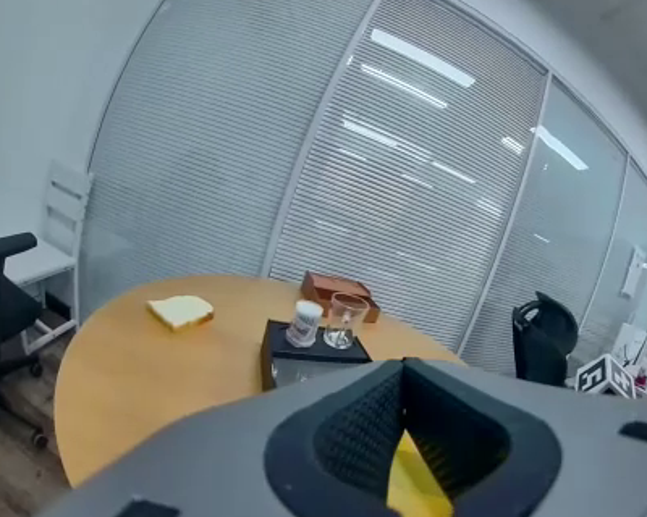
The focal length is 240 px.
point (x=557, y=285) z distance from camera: 112.3 cm.
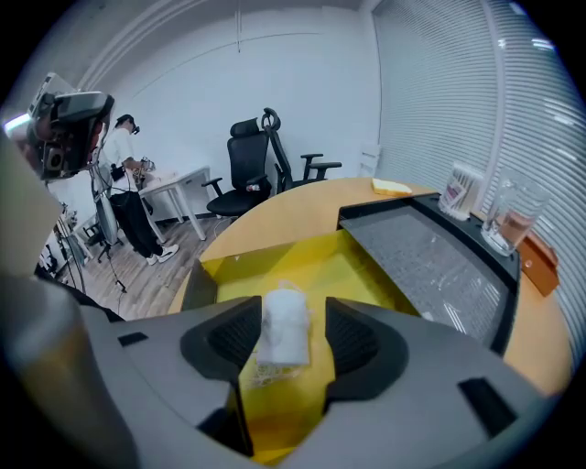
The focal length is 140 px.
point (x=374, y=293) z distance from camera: 14.3 cm.
